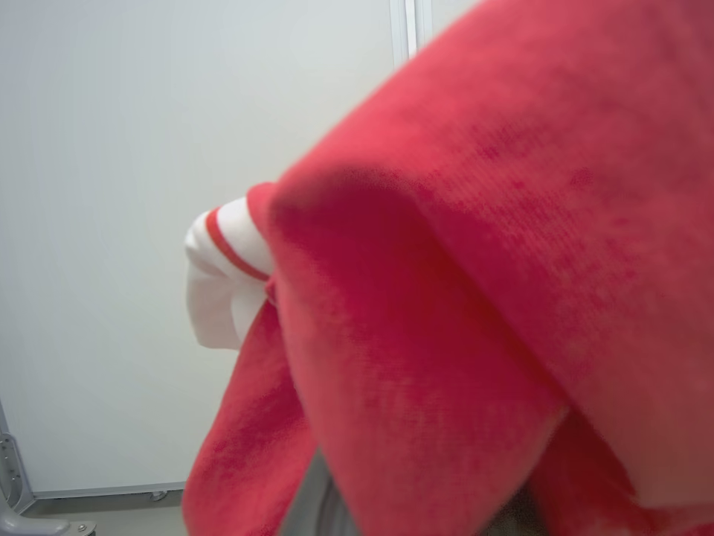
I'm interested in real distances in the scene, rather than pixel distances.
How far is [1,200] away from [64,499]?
723 mm

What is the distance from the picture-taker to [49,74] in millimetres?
768

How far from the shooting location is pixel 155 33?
2.484 ft

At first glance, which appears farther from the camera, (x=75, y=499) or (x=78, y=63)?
(x=75, y=499)

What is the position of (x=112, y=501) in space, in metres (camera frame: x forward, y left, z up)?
(0.973, 0.616, -0.590)

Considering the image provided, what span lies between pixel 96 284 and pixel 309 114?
58.5 centimetres

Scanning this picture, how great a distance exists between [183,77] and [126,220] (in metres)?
0.32

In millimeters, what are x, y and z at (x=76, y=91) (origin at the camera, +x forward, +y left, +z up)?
(775, 560, 352)

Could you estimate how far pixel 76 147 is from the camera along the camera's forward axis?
79.5 cm

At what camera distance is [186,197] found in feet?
2.66

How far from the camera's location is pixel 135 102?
2.556 feet

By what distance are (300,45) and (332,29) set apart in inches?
2.92

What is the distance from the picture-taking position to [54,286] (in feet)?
2.77

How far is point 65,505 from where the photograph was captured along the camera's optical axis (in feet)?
3.10

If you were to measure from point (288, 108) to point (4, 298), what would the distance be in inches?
29.23

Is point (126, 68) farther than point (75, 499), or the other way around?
point (75, 499)

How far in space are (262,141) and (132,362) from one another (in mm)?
569

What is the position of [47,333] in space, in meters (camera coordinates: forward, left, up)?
(0.864, 0.676, -0.145)

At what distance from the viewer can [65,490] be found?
0.93m

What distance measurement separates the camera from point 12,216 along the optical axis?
2.695 ft

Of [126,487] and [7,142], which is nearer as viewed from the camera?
[7,142]
